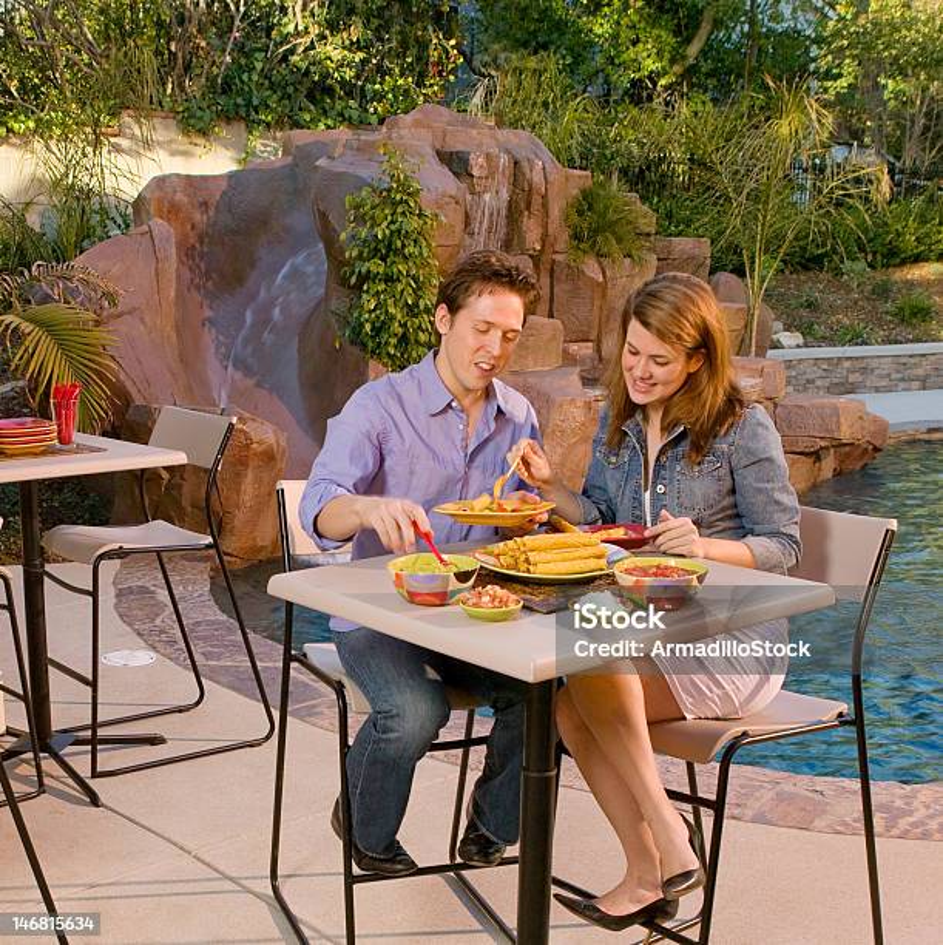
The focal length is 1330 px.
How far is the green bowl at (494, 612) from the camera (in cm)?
210.2
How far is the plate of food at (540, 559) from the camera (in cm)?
235.0
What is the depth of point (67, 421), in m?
3.797
